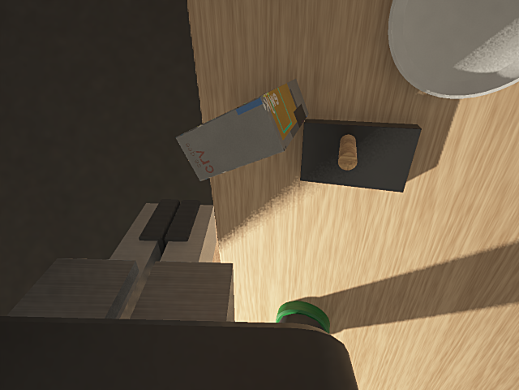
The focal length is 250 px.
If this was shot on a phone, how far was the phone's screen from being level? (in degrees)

approximately 33°

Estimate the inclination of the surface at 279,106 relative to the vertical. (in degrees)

approximately 0°

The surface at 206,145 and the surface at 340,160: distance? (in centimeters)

approximately 11.2 centimetres

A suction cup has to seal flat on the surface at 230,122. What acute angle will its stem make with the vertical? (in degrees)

approximately 0°

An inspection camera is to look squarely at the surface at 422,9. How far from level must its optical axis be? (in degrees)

approximately 90°

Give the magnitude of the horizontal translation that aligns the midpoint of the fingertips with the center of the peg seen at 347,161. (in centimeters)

approximately 7.1 centimetres

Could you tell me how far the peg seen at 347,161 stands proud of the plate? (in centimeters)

approximately 5.7 centimetres

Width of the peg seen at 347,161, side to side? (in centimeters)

approximately 1.5 centimetres

